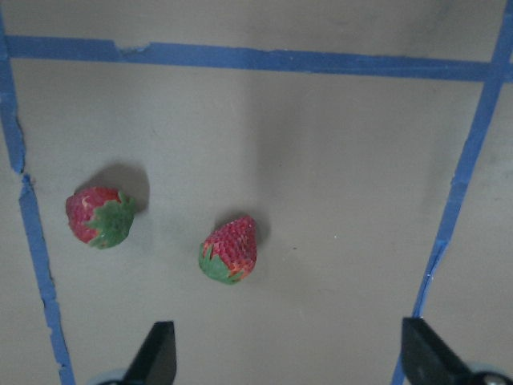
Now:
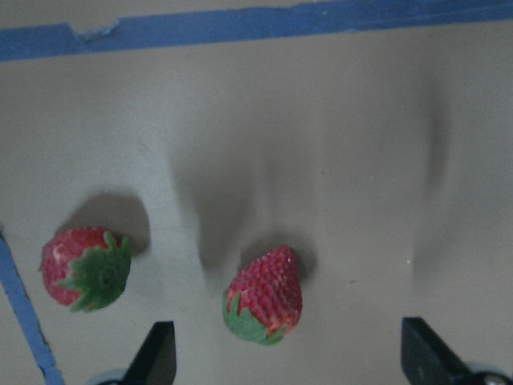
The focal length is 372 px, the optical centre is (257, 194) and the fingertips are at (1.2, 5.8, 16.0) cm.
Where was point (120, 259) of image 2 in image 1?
[128, 212]
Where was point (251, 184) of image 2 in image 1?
[228, 169]
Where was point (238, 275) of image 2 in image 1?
[212, 233]
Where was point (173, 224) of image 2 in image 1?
[167, 192]
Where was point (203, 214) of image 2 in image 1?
[190, 187]
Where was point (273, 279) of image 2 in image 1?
[238, 237]
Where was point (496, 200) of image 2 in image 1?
[399, 199]
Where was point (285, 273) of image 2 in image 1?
[246, 234]
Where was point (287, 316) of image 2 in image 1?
[245, 263]
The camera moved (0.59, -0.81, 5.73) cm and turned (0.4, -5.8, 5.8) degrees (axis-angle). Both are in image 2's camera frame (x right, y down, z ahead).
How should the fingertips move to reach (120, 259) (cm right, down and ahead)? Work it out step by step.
Match in image 1: (128, 212)
Lens distortion: small
Corrected for the turn = (128, 212) rotated by (-0.4, 5.8, -5.8) degrees = (171, 225)
Parallax in x = 171 - 120 = 51 px
Pixels from centre = 171 - 257 = -86 px
Depth = (focal length · move right - pixels from centre · move ahead) / parallax = (372 · 0.59 - (-86) · 5.73) / 51 = (219.48 - (-492.78)) / 51 = 712.26 / 51 = 14.0 cm
Right of the camera = (x - centre x) · depth / focal length = (120 - 257) · 14.0 / 372 = -5.2 cm
Down from the camera = (y - centre y) · depth / focal length = (259 - 194) · 14.0 / 372 = 2.4 cm
From the fingertips = (right, down, depth) - fingertips = (-5.2, 2.4, 14.0) - (1.2, 5.8, 16.0) = (-6.4, -3.4, -2.0) cm
Between the fingers? no
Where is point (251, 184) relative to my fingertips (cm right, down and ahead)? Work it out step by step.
Match in image 1: (228, 169)
Lens distortion: small
Corrected for the turn = (228, 169) rotated by (-0.4, 5.8, -5.8) degrees = (263, 173)
Parallax in x = 263 - 251 = 12 px
Pixels from centre = 263 - 257 = 6 px
Depth = (focal length · move right - pixels from centre · move ahead) / parallax = (372 · 0.59 - 6 · 5.73) / 12 = (219.48 - 34.38) / 12 = 185.1 / 12 = 15.4 cm
Right of the camera = (x - centre x) · depth / focal length = (251 - 257) · 15.4 / 372 = -0.2 cm
Down from the camera = (y - centre y) · depth / focal length = (184 - 194) · 15.4 / 372 = -0.4 cm
From the fingertips = (right, down, depth) - fingertips = (-0.2, -0.4, 15.4) - (1.2, 5.8, 16.0) = (-1.4, -6.2, -0.6) cm
Between the fingers? no
